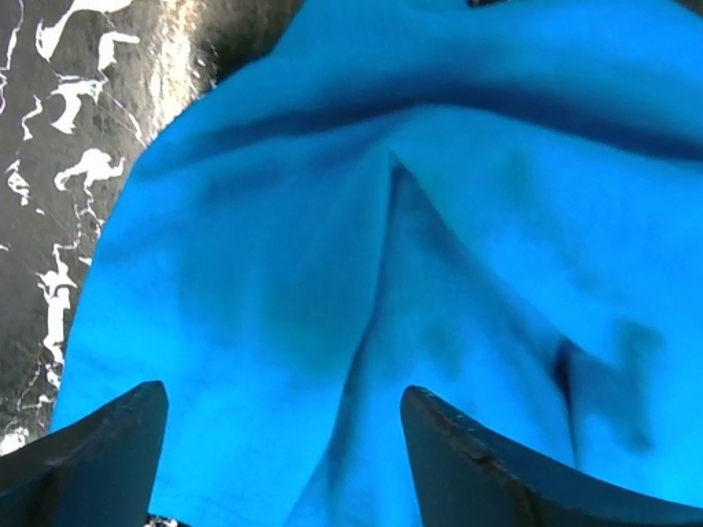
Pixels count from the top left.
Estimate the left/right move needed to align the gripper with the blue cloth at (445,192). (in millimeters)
About 38 mm to the right, I think.
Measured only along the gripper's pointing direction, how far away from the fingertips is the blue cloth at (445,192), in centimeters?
The blue cloth at (445,192) is 2.3 cm ahead.
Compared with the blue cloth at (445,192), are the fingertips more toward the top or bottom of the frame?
The fingertips are closer to the bottom edge than the blue cloth at (445,192).
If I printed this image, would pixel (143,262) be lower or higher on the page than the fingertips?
Pixel (143,262) is higher in the image.
